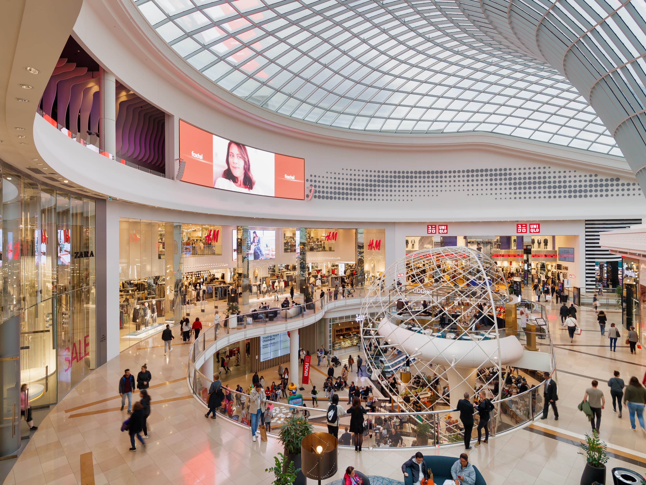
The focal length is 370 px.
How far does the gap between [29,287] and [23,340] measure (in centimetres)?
130

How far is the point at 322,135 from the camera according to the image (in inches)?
1145

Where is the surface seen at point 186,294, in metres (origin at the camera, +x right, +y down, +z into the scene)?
(-8.58, 3.28, 23.65)

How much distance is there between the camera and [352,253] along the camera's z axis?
3471 cm

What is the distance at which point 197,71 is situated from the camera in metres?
20.2

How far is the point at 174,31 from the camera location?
17752mm

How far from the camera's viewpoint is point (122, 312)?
1670 centimetres

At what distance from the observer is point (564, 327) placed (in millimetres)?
19522

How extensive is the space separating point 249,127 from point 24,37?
75.5 feet

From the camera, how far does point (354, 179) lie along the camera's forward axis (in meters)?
31.3

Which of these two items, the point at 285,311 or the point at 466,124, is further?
the point at 466,124

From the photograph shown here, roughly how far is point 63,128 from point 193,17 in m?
9.05

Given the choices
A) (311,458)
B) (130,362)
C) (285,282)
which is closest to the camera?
(311,458)

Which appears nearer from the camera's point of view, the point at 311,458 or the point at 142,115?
the point at 311,458

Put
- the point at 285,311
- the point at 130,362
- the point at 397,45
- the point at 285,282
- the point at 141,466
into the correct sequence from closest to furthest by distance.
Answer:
the point at 141,466 < the point at 130,362 < the point at 285,311 < the point at 397,45 < the point at 285,282

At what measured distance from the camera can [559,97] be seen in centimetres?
2649

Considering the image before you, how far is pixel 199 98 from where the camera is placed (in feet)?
70.4

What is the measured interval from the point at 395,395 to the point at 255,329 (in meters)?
7.99

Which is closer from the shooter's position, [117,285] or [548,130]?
[117,285]

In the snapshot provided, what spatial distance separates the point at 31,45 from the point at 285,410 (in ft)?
26.0

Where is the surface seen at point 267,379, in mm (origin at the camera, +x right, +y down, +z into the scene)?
(-3275, 8194, 22218)

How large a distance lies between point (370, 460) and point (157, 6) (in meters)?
18.6

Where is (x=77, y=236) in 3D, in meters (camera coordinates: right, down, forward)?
(-8.27, -0.19, 12.74)
